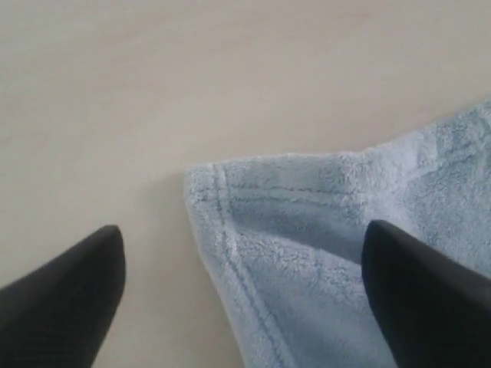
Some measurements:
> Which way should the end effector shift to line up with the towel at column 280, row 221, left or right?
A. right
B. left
A.
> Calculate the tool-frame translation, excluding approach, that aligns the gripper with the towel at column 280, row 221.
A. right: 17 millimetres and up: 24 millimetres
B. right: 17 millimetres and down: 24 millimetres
B.
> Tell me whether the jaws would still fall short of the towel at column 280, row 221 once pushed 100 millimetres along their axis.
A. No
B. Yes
A.
